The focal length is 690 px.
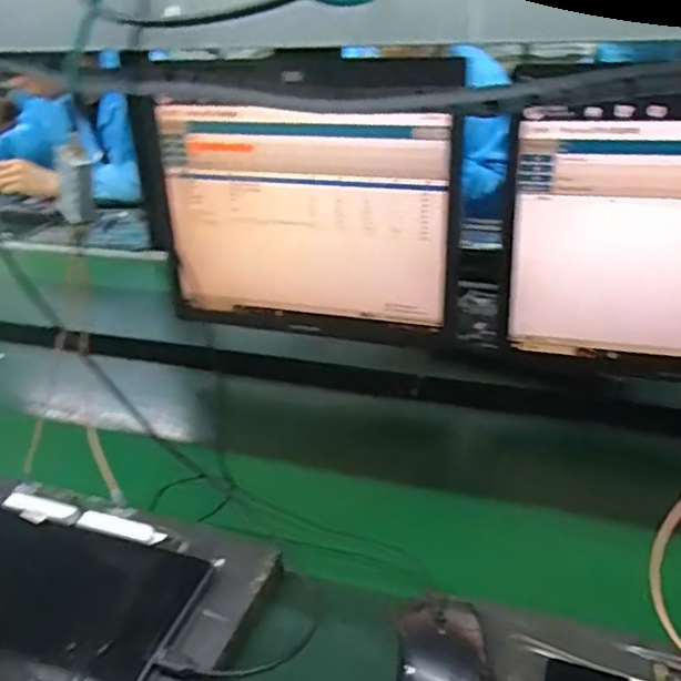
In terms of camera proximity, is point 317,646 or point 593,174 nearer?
point 317,646

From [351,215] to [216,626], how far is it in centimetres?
45.1

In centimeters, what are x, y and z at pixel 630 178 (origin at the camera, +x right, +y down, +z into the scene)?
(27.3, -15.3, 64.7)

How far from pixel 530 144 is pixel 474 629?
0.43 metres

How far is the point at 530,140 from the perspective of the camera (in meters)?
0.64

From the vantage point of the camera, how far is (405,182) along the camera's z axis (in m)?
0.73

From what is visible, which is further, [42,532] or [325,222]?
[325,222]

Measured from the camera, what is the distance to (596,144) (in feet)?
2.08

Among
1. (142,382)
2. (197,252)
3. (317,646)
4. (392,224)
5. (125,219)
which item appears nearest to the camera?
(317,646)

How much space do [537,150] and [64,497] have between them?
0.55 m

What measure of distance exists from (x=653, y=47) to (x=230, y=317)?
2.066ft

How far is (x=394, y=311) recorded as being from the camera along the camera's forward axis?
78.6cm

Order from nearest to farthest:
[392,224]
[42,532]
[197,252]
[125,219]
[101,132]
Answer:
[42,532] → [392,224] → [197,252] → [125,219] → [101,132]

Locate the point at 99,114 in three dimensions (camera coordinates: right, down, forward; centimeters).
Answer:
(-57.4, -53.7, 163.6)

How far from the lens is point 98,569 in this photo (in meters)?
0.55

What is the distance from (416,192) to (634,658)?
46.9cm

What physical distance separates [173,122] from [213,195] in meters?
0.09

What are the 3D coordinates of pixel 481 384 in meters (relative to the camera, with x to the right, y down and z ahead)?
(0.185, 0.057, 0.900)

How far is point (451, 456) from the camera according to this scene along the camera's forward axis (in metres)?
0.93

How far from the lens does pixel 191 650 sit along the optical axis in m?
0.48

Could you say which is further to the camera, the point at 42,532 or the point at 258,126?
the point at 258,126

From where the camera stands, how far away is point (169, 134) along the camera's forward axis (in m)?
0.78

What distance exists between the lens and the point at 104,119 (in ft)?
5.43
